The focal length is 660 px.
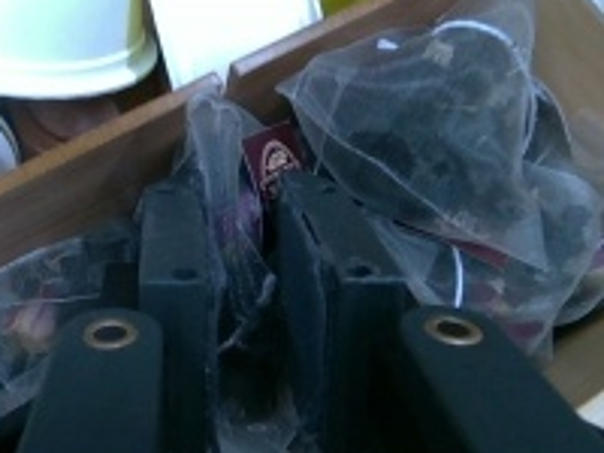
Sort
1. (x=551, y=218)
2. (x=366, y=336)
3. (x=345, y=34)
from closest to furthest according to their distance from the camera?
1. (x=366, y=336)
2. (x=345, y=34)
3. (x=551, y=218)

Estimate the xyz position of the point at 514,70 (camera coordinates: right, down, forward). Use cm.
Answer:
(3.5, -2.7, 11.8)

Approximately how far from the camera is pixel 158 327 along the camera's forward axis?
0.230 feet

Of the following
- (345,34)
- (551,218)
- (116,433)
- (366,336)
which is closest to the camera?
(116,433)

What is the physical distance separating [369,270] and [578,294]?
0.218ft

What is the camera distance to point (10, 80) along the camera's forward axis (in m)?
0.107

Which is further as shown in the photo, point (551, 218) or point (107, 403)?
point (551, 218)

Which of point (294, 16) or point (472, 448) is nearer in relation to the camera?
point (472, 448)

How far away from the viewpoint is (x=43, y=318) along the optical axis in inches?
3.41

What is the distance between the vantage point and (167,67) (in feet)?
0.371

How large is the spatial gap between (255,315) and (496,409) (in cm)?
3.9

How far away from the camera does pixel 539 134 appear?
0.134 metres

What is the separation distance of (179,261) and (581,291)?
0.084 meters

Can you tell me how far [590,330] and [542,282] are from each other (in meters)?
0.018

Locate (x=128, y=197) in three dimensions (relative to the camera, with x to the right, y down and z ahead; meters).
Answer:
(-0.025, -0.004, 0.092)

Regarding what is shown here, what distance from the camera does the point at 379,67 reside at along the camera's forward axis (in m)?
0.114

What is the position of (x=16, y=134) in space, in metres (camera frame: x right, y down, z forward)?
(-0.059, -0.019, 0.128)

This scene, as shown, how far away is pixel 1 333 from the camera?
8.6 centimetres

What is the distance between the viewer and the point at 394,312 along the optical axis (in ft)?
0.263

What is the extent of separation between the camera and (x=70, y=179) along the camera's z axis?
9.9 centimetres

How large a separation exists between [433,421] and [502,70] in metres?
0.072

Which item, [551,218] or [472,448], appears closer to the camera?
[472,448]
